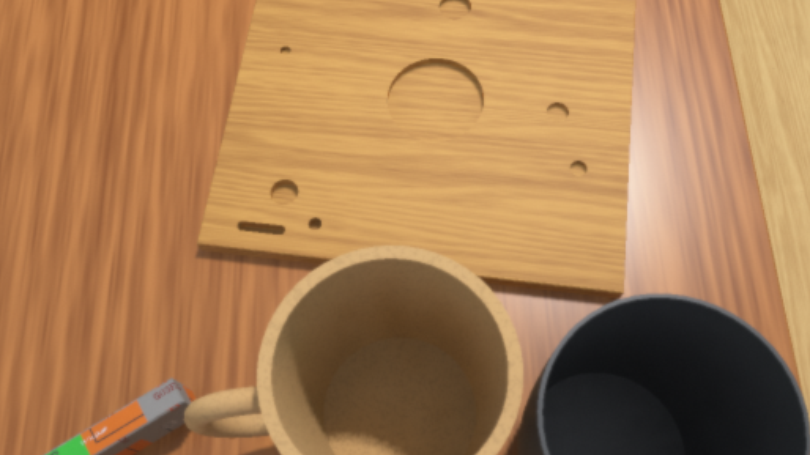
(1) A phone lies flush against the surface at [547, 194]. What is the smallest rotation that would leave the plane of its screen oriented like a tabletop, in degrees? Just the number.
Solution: 0
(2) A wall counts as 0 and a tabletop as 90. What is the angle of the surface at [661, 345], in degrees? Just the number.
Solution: 3
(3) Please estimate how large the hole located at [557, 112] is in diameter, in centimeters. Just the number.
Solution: 1.1
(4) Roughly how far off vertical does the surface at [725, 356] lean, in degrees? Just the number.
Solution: 1
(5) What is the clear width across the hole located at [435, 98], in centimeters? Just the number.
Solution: 5.1
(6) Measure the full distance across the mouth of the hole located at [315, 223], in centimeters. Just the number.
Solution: 0.7
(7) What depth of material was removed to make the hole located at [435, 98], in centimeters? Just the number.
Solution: 0.4
